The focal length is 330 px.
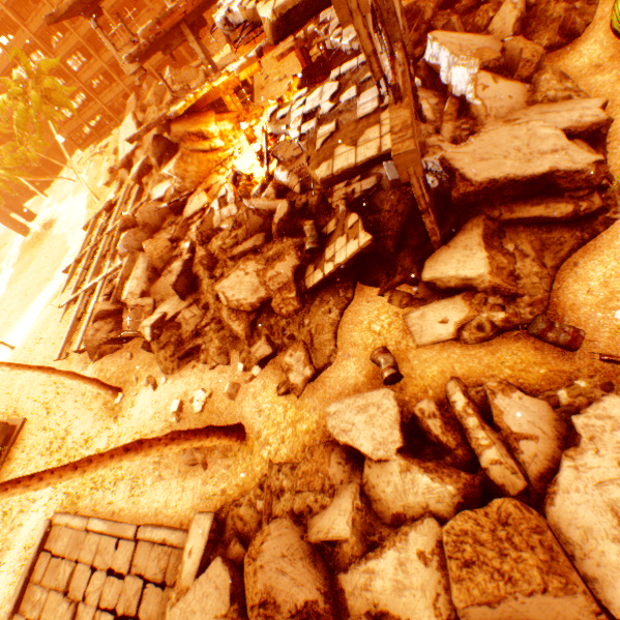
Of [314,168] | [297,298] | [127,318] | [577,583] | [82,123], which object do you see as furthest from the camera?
[82,123]

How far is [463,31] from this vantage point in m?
13.2

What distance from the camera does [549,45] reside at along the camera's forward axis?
11507 mm

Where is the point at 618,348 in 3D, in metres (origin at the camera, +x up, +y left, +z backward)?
(-0.81, -6.55, -7.13)

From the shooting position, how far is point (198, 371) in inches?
472

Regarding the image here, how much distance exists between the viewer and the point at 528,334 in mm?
7594

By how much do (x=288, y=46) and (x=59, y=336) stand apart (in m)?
22.1

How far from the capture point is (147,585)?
899cm

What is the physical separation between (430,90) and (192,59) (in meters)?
39.6

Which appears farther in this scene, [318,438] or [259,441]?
[259,441]

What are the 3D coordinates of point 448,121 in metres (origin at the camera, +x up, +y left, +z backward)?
(6.14, -4.51, -10.78)

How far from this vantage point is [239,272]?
38.1 feet

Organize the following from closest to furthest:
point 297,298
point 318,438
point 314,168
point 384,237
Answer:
1. point 314,168
2. point 318,438
3. point 384,237
4. point 297,298

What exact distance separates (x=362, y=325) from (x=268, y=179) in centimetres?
784

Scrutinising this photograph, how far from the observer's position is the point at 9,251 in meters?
52.0

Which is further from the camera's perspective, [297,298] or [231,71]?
[231,71]

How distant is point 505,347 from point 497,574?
485cm

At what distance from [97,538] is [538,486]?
1257 cm

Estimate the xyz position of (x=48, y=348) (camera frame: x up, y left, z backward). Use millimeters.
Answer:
(-2574, 17668, -22145)

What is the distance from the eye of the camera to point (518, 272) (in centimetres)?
797

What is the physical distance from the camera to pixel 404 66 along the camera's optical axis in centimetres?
812

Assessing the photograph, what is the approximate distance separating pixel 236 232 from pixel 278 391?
6.70 meters

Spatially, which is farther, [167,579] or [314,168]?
[167,579]
